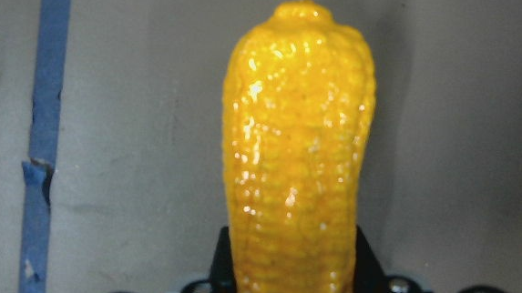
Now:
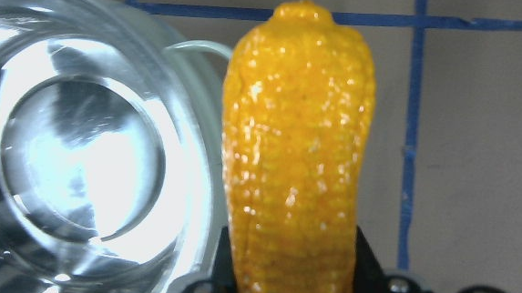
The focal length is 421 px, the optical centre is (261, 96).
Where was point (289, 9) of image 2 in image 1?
moved
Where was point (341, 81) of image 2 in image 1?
moved
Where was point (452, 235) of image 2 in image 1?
out of view
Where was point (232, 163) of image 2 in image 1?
moved
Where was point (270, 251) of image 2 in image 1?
moved
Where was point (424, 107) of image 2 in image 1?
[76, 70]
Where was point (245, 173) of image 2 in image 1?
moved
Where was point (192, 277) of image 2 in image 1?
moved
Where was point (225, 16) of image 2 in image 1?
out of view
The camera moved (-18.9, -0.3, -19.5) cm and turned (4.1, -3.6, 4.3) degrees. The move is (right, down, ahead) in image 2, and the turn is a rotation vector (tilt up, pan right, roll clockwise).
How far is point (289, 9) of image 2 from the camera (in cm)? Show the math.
In image 1: it moved, so can't triangulate
Estimated depth: about 11.9 cm
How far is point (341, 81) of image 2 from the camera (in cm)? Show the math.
In image 1: it moved, so can't triangulate
Estimated depth: about 10.8 cm
